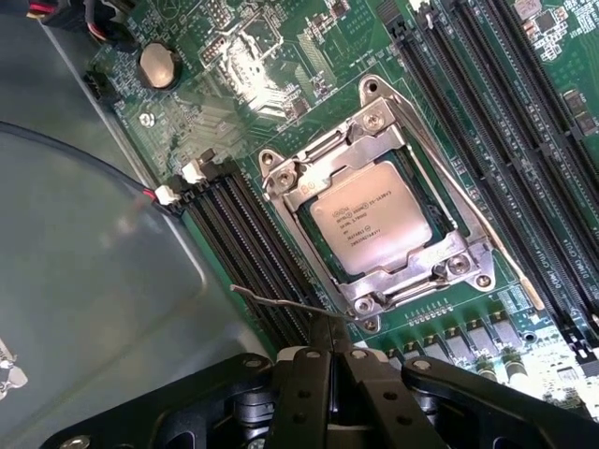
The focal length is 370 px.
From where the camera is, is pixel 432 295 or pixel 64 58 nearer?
pixel 432 295

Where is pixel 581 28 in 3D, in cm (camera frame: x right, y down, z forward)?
(9.6, -6.8, 12.4)

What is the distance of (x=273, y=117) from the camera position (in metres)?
0.17

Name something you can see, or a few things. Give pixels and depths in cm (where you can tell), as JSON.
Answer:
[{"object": "thin wire socket lever", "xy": [275, 302]}, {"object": "cpu", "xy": [370, 216], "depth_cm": 15.9}]

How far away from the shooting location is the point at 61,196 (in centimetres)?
15.3

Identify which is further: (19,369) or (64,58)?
(64,58)

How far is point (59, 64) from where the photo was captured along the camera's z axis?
185mm

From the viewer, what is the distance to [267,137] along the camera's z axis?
0.17m

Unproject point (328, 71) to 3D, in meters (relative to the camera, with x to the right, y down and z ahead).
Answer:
(0.013, -0.067, 0.156)

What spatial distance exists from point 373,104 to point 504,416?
11.5 centimetres

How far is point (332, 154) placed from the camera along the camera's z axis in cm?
15.8

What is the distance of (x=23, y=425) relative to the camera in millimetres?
109

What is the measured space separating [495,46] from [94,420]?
0.17 m

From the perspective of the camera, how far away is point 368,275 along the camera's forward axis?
168 millimetres

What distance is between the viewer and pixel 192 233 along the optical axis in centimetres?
20.1

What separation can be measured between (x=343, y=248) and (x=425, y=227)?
36 mm

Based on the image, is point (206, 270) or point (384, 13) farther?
point (206, 270)

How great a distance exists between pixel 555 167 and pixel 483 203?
2.7 cm
